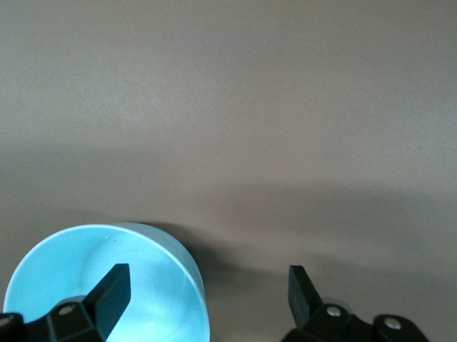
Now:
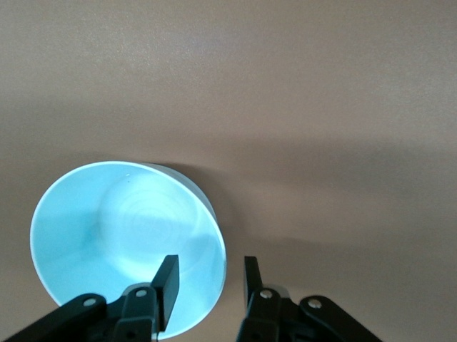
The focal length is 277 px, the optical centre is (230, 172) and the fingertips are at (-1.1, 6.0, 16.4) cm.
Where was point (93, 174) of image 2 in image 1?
[74, 237]
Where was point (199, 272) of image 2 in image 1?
[184, 339]
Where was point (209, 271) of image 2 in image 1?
[195, 337]
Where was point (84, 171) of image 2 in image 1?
[64, 235]
